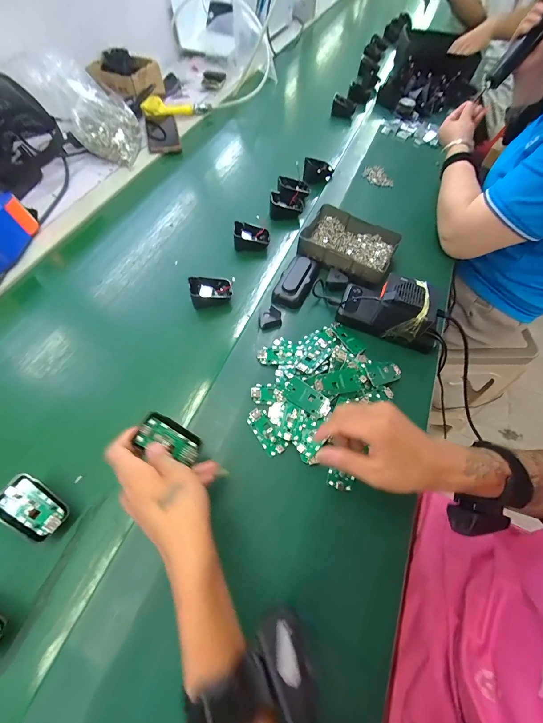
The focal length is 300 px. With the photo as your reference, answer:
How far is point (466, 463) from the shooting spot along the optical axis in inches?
11.88

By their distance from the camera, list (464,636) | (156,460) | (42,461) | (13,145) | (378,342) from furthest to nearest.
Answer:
(13,145), (42,461), (378,342), (464,636), (156,460)

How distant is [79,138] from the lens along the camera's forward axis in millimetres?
699

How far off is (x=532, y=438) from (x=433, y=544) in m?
1.106

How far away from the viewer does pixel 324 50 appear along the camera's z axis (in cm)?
125.1

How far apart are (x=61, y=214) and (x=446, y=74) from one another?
3.853 feet

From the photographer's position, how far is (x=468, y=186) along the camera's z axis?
56.8 centimetres

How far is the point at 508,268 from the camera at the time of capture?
596 millimetres

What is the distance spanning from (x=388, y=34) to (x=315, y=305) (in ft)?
4.969

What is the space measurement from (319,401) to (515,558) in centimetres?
27.8

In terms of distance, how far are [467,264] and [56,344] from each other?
861 millimetres

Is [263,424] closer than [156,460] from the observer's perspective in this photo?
No

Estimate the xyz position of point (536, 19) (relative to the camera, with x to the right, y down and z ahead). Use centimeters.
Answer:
(49.8, -64.4, 56.6)

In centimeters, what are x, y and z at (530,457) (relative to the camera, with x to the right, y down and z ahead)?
(28.7, 10.6, 33.4)

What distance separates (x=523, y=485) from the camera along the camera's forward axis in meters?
0.312

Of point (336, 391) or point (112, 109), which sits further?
point (112, 109)

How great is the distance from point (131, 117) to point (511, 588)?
1056mm

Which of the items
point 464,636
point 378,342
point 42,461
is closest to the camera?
point 464,636

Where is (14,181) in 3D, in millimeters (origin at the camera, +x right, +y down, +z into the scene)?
(-542, -380, 635)

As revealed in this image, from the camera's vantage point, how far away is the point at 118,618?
296 mm

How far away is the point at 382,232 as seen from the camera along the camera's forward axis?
0.561 meters

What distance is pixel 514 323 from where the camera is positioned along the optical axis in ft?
2.204

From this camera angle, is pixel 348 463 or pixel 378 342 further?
pixel 378 342
